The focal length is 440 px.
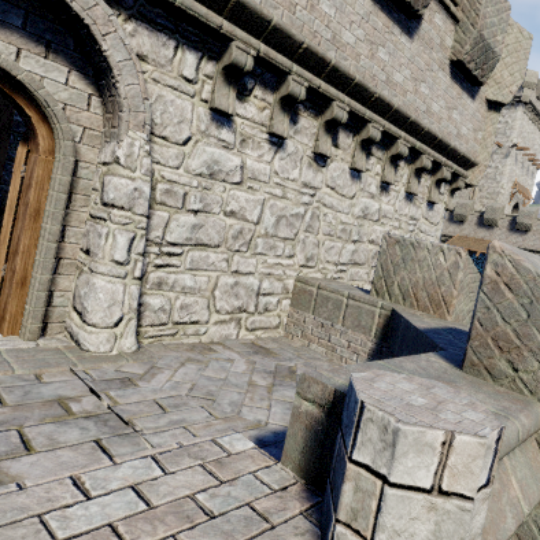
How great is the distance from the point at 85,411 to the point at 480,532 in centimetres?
326

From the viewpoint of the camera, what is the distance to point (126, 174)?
497 centimetres

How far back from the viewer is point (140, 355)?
17.6ft

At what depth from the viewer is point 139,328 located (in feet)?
18.9

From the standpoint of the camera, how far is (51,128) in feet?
16.6

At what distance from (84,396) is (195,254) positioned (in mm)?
2336

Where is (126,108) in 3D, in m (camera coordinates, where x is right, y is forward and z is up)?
(-1.51, 4.90, 1.75)

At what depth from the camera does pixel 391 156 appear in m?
8.23

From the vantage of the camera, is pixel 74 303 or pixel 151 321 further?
pixel 151 321

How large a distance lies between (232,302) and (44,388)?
2.84 meters

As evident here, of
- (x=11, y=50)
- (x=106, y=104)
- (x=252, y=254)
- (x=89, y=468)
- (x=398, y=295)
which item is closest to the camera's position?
(x=89, y=468)

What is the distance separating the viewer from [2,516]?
1.90 m

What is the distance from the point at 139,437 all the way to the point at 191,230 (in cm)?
292

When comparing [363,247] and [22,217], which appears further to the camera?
[363,247]

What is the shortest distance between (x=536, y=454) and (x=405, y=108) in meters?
6.66

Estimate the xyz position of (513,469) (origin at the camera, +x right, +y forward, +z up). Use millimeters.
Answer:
(1345, 2316, -1098)

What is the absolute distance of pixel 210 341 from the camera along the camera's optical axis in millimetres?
6527

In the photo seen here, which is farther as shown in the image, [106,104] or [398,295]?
[398,295]

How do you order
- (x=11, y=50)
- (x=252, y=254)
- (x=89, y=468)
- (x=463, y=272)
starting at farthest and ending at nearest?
(x=252, y=254) → (x=463, y=272) → (x=11, y=50) → (x=89, y=468)

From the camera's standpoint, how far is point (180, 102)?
5.42 metres

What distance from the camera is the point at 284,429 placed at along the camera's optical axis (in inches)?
162

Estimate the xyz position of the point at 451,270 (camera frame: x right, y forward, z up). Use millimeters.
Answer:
(2461, 5644, -6)

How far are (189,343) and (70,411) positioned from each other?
2.38 metres
